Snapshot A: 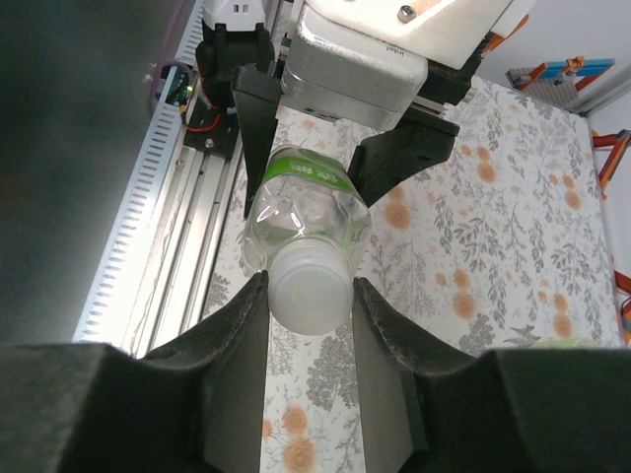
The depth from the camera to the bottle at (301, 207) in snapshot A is 18 centimetres.
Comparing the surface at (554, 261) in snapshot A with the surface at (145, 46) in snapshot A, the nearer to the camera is the surface at (145, 46) in snapshot A.
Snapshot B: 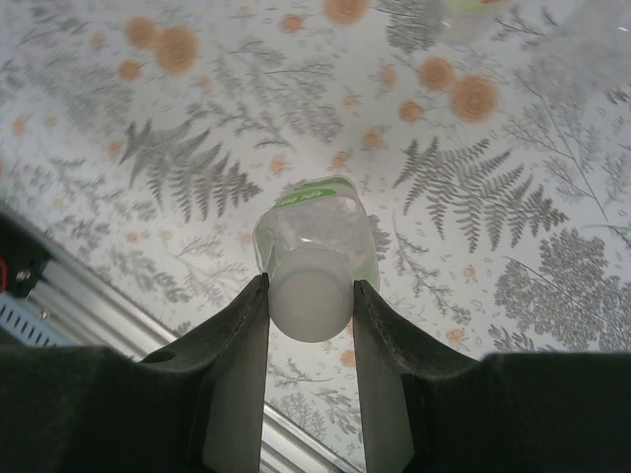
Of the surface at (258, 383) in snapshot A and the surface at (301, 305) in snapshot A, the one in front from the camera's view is the surface at (258, 383) in snapshot A.
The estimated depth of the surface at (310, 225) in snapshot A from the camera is 18 centimetres.
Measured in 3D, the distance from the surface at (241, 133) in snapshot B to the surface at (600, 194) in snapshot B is 34 centimetres.
